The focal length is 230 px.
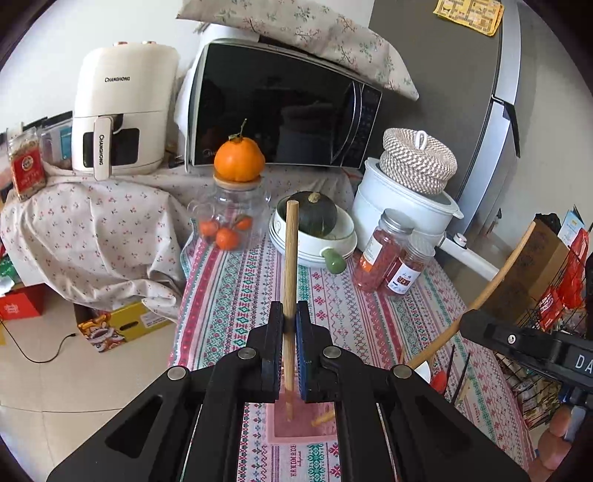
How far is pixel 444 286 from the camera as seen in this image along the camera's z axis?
462 mm

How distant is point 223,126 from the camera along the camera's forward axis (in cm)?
36.4

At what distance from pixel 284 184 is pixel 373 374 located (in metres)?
0.535

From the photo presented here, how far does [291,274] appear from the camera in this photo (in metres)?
0.118

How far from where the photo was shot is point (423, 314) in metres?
0.378

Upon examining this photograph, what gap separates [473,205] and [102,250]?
912 millimetres

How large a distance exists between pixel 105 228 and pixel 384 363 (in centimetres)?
54.2

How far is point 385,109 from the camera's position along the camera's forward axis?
63.3 centimetres

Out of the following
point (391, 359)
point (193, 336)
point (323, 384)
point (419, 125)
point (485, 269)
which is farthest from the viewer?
point (419, 125)

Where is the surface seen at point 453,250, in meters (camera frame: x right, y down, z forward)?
(0.373, -0.001, 0.421)

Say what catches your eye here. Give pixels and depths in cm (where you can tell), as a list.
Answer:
- wooden stick (291, 256): 11.9 cm
- patterned tablecloth (371, 319): 34.9 cm
- pink holder (282, 426)

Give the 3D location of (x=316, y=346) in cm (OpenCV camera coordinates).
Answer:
(1.1, 3.8, 8.4)

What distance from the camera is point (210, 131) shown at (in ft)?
1.170

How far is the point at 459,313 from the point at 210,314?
50.5cm

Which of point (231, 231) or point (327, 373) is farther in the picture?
point (231, 231)

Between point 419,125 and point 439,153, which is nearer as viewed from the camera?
point 439,153

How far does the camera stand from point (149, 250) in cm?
43.4

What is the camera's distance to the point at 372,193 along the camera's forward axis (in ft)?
1.366
